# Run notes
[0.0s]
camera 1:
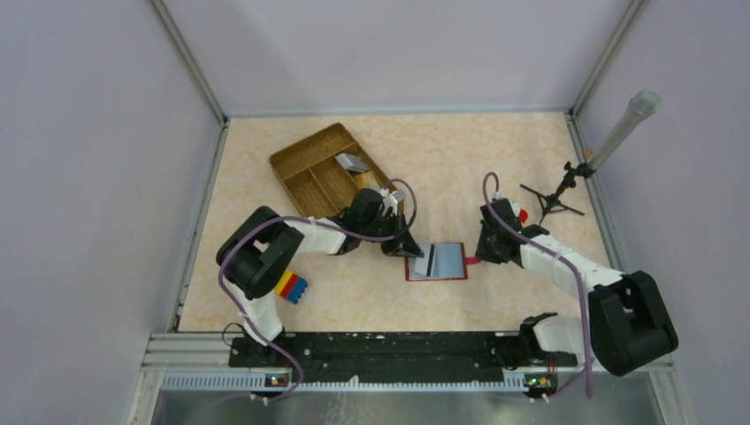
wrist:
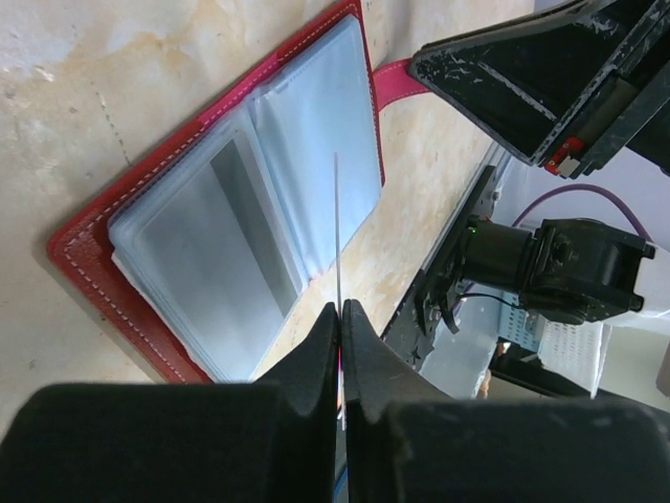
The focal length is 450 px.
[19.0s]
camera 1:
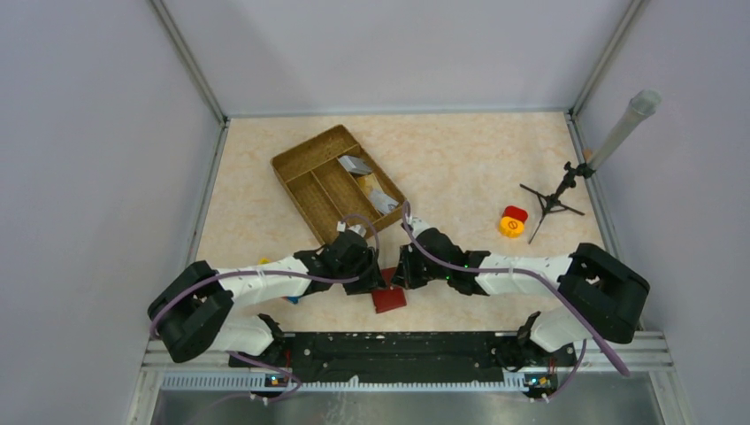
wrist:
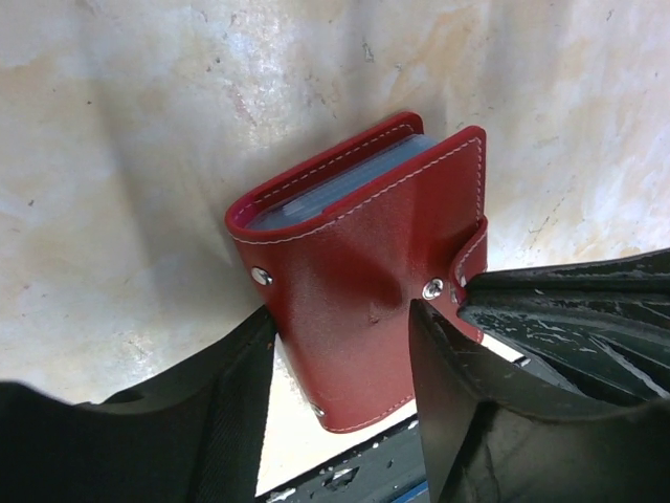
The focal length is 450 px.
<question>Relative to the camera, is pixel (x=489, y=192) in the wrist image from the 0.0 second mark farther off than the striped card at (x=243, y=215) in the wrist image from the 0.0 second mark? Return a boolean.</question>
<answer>True</answer>
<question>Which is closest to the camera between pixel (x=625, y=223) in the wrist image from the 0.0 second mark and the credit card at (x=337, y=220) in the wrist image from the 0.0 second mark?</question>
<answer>credit card at (x=337, y=220) in the wrist image from the 0.0 second mark</answer>
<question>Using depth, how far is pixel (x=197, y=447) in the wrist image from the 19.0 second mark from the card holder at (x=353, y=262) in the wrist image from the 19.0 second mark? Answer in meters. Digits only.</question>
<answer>0.075</answer>
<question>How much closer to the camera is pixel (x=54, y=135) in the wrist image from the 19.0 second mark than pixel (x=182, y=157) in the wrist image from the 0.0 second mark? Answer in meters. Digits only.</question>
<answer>0.039</answer>
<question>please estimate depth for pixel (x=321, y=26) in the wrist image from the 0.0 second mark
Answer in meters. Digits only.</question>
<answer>0.181</answer>
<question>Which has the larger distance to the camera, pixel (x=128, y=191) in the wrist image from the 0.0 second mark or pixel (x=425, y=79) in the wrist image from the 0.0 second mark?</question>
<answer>pixel (x=425, y=79) in the wrist image from the 0.0 second mark</answer>
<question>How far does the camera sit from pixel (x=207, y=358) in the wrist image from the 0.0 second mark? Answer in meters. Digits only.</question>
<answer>0.167</answer>
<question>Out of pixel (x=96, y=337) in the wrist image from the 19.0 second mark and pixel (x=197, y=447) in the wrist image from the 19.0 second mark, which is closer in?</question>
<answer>pixel (x=197, y=447) in the wrist image from the 19.0 second mark</answer>
